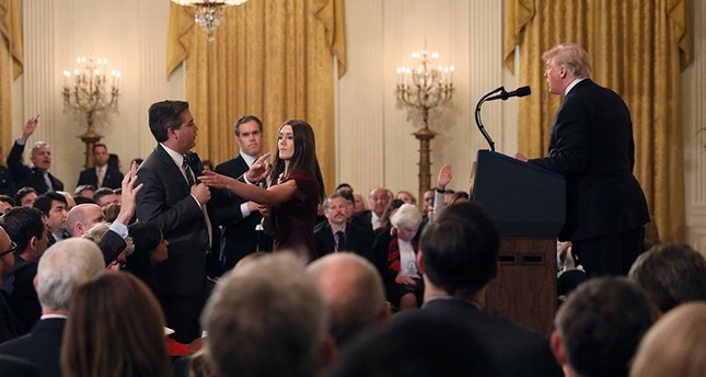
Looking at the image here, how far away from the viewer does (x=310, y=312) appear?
67.2 inches

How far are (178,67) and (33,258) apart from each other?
8002mm

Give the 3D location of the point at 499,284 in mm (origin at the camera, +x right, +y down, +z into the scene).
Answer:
(698, 456, 5340)

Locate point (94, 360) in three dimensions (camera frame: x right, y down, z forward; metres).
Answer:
(-0.61, 0.40, 2.63)

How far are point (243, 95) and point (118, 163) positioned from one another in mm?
1648

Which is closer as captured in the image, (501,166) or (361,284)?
(361,284)

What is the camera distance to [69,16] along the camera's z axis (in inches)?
530

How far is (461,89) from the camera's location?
1291cm

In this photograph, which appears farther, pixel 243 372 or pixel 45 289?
pixel 45 289

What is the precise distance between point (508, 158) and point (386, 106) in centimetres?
786

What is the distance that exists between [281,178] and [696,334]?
4.41 m

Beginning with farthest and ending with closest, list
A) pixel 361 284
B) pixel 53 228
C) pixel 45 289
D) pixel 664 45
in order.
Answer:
1. pixel 664 45
2. pixel 53 228
3. pixel 45 289
4. pixel 361 284

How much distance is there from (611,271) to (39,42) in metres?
9.52

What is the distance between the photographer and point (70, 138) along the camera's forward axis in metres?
13.4

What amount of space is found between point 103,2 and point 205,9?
2649 mm

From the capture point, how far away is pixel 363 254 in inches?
353

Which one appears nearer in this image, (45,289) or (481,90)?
(45,289)

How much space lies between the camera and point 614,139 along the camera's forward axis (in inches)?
221

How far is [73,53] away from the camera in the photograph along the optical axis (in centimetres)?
1341

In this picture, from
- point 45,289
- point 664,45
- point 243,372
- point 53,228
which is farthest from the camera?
point 664,45

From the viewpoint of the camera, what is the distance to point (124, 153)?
13.4 meters

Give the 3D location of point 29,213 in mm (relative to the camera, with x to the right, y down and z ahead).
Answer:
(-1600, 122, 5543)

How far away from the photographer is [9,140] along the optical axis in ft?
42.4
